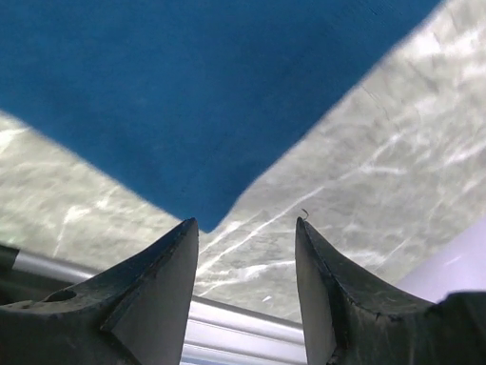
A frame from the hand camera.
the fabric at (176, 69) forward offset from fingertips along the approach axis = 42 mm
the fabric left/right of gripper = left
